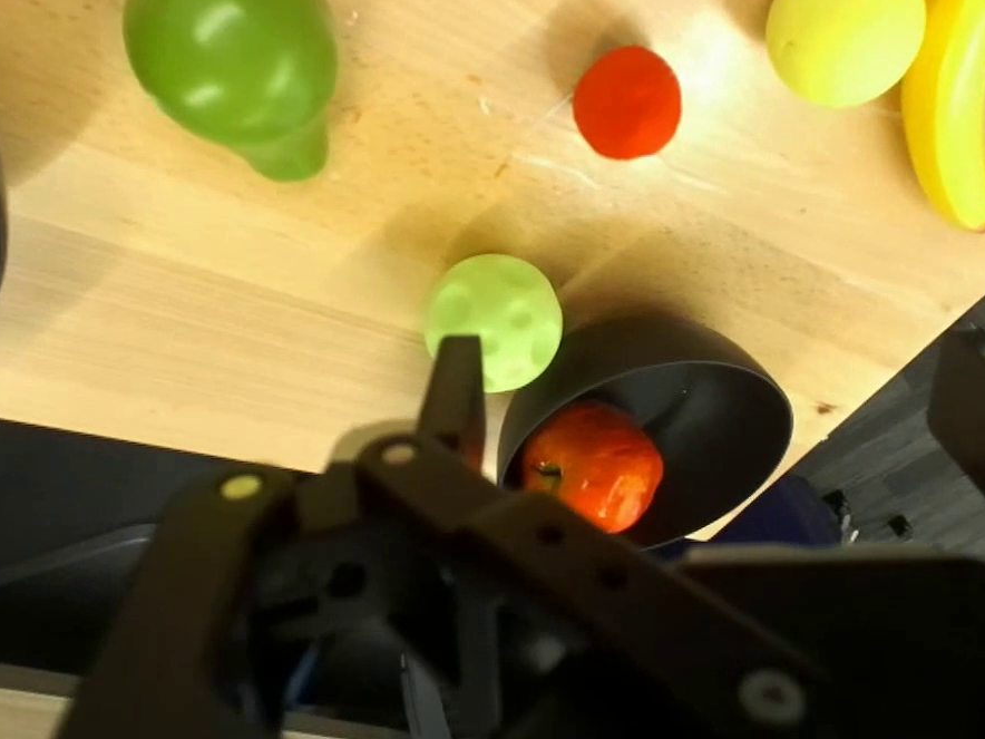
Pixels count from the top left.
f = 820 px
Input: Shove the pale yellow round fruit at (845, 26) away from the small red pointed fruit at (628, 103): does it go right or left in this picture?
Options: left | right
Output: right
Input: In the camera image, is it false that the small red pointed fruit at (628, 103) isn't on the yellow curved banana at (952, 83)'s left?
Options: yes | no
Output: yes
Input: If a divider is placed between the pale green dimpled round fruit at (501, 310) and the yellow curved banana at (952, 83), on which side of it in the image does the yellow curved banana at (952, 83) end up, right or left?
Options: right | left
Output: right
Input: If you number the objects in this photo along a horizontal line so that the large glossy red-orange fruit at (591, 465) gets a larger number than the pale yellow round fruit at (845, 26), do you start counting from the right or left?
Options: right | left
Output: right
